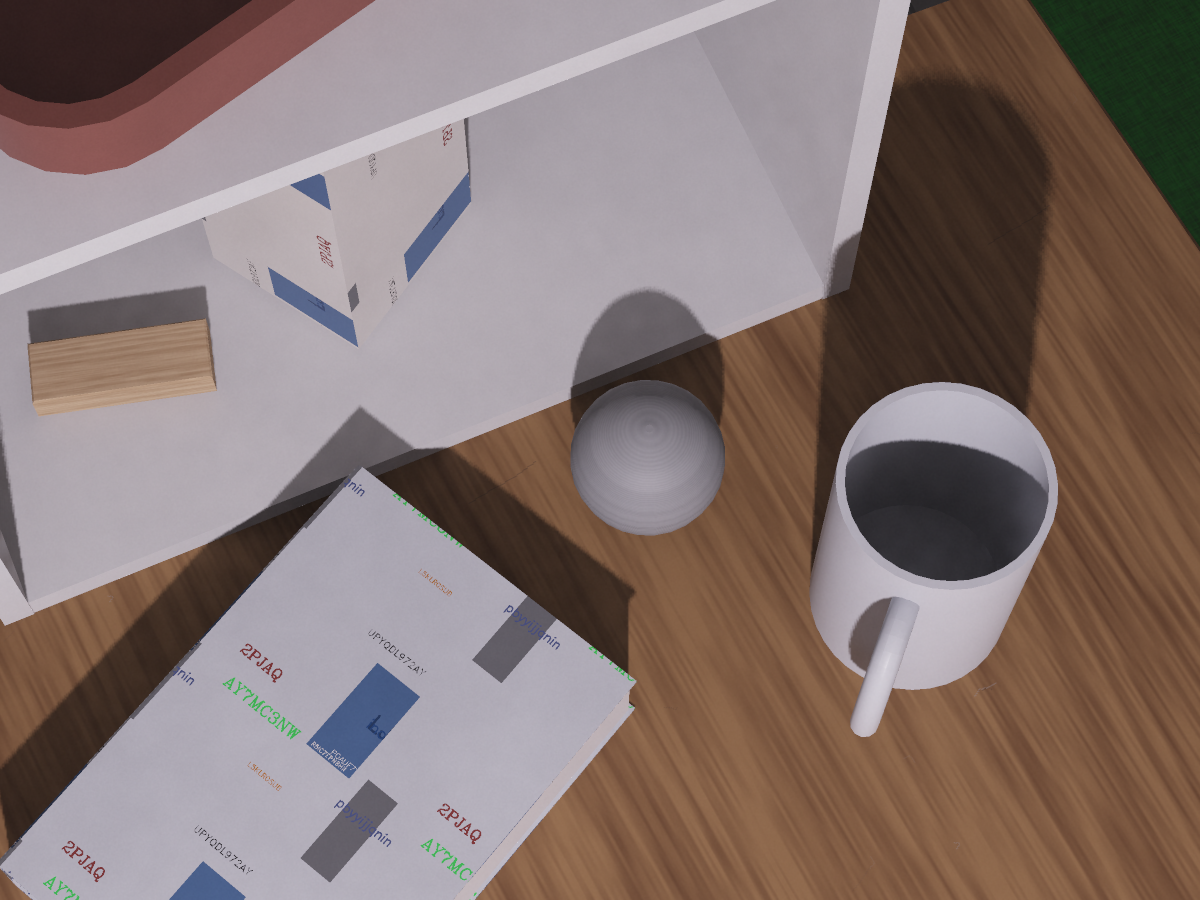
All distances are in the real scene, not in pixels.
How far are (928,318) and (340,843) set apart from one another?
0.306 metres

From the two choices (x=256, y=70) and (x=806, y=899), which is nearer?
(x=256, y=70)

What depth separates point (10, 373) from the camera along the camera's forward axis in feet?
3.318

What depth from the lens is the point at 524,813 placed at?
36.46 inches

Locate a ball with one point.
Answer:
(647,457)

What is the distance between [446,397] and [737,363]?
112 millimetres

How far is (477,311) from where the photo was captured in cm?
102.1

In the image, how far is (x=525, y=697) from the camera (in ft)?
3.089

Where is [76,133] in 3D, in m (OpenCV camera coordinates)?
(-0.145, -0.088, 0.746)

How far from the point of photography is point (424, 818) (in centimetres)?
92.5

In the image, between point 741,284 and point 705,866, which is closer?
point 705,866

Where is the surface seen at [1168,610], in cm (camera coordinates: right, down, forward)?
(21.0, 5.9, 99.1)

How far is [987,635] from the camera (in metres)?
0.943

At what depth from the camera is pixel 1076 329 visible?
103.3 cm

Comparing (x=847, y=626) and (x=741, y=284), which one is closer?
(x=847, y=626)

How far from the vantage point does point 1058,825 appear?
961mm

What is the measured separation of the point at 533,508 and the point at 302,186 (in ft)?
0.550

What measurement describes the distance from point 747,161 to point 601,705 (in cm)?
23.4
